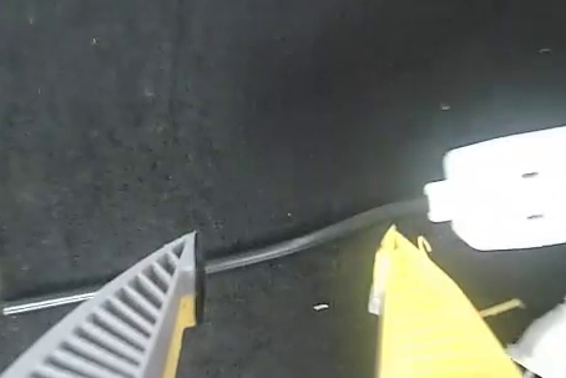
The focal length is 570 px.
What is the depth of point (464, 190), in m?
0.153
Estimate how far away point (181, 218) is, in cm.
17.2
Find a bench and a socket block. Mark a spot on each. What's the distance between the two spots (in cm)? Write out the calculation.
Bench: at (62, 29), depth ≈ 16.4 cm
Socket block: at (541, 185), depth ≈ 14.6 cm
Difference across the image ≈ 13.7 cm
Depth difference = 16.4 - 14.6 = 1.8 cm
Total distance = √(difference across the image² + depth difference²) = √(13.7² + 1.8²) = 13.8 cm
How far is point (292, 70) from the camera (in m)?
0.167
